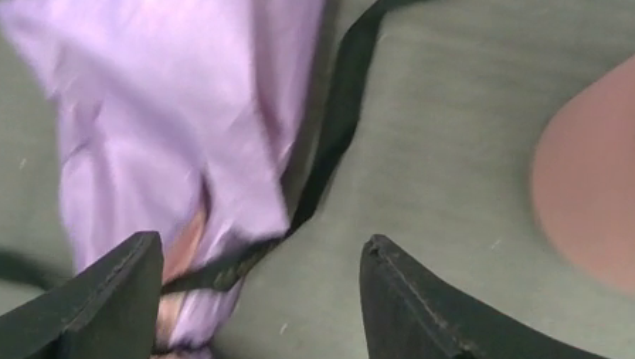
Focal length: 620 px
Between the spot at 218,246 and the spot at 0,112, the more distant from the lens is the spot at 0,112.
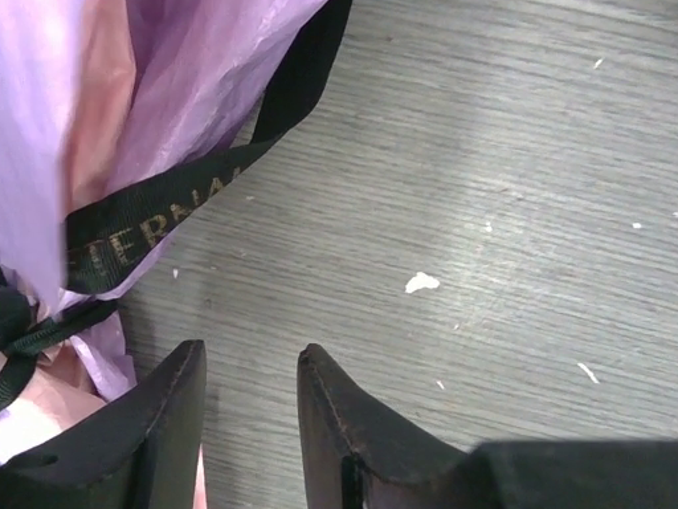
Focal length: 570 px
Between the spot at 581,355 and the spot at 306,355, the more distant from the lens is the spot at 581,355.
